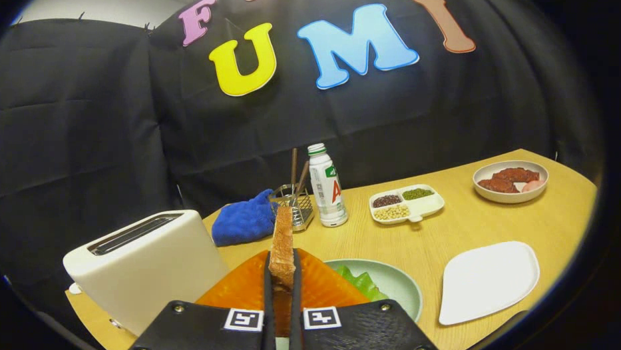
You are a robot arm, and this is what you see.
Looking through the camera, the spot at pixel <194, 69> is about 78 centimeters away.
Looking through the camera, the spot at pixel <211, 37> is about 72 centimeters away.
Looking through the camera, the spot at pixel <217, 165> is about 86 centimeters away.
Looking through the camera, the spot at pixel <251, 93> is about 74 centimeters away.
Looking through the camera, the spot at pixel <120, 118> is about 70 centimeters away.
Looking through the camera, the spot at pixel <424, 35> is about 49 centimeters away.
